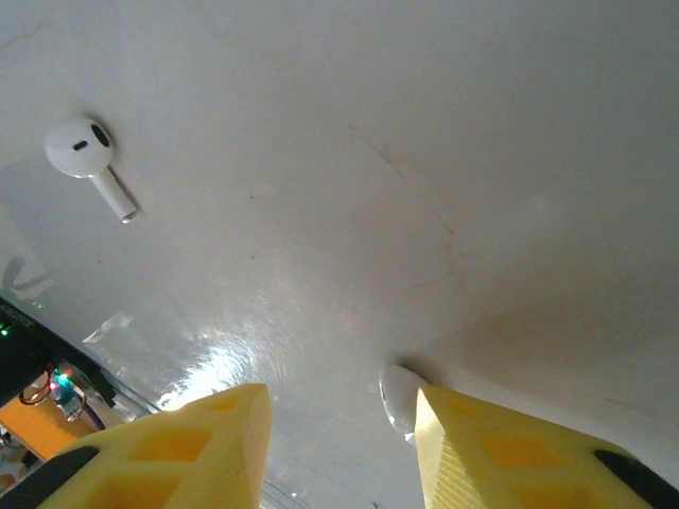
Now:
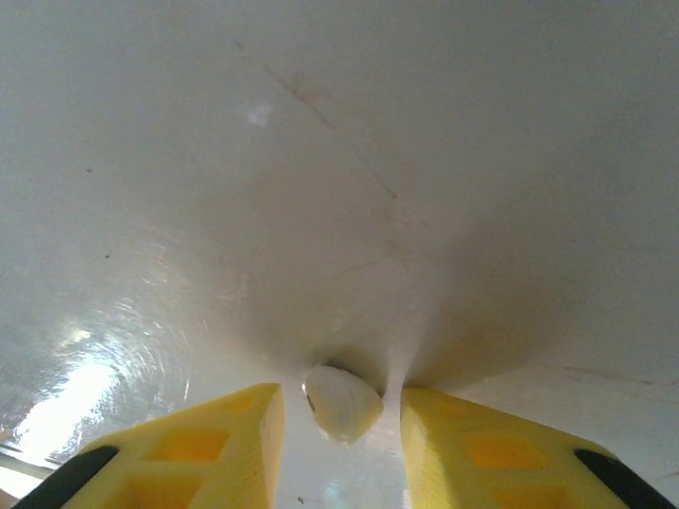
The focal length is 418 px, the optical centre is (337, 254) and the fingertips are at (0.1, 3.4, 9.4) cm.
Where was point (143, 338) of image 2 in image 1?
[268, 324]
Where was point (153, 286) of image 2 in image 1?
[279, 284]
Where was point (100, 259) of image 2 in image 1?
[247, 259]
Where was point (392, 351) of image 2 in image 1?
[453, 354]
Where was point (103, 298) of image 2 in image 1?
[244, 290]
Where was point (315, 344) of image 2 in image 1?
[393, 345]
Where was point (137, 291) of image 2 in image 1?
[268, 286]
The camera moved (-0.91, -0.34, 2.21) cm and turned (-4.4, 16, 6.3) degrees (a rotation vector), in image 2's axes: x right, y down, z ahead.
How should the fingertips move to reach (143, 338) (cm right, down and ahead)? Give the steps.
Match in image 1: (268, 324)
Lens distortion: small
Corrected for the turn = (268, 324) rotated by (4.4, -16, -6.3) degrees = (148, 310)
Parallax in y = 310 − 338 = -28 px
Pixels from centre = 310 − 254 = 56 px
Depth = (focal length × move down − pixels from centre × move ahead) ÷ parallax = (418 × (-0.34) − 56 × 2.21) ÷ (-28) = (-142.12 − 123.76) ÷ (-28) = -265.88 ÷ (-28) = 9.5 cm
Right of the camera = (x − centre x) × depth ÷ focal length = (143 − 337) × 9.5 ÷ 418 = -4.4 cm
Down from the camera = (y − centre y) × depth ÷ focal length = (338 − 254) × 9.5 ÷ 418 = 1.9 cm
From the fingertips = (right, down, depth) − fingertips = (-4.4, 1.9, 9.5) − (0.1, 3.4, 9.4) = (-4.5, -1.5, 0.1) cm
Between the fingers? maybe
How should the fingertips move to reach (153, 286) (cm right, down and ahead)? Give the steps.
Match in image 1: (279, 284)
Lens distortion: small
Corrected for the turn = (279, 284) rotated by (4.4, -16, -6.3) degrees = (155, 266)
Parallax in y = 266 − 286 = -20 px
Pixels from centre = 266 − 254 = 12 px
Depth = (focal length × move down − pixels from centre × move ahead) ÷ parallax = (418 × (-0.34) − 12 × 2.21) ÷ (-20) = (-142.12 − 26.52) ÷ (-20) = -168.64 ÷ (-20) = 8.4 cm
Right of the camera = (x − centre x) × depth ÷ focal length = (153 − 337) × 8.4 ÷ 418 = -3.7 cm
Down from the camera = (y − centre y) × depth ÷ focal length = (286 − 254) × 8.4 ÷ 418 = 0.6 cm
From the fingertips = (right, down, depth) − fingertips = (-3.7, 0.6, 8.4) − (0.1, 3.4, 9.4) = (-3.8, -2.8, -1.0) cm
Between the fingers? no
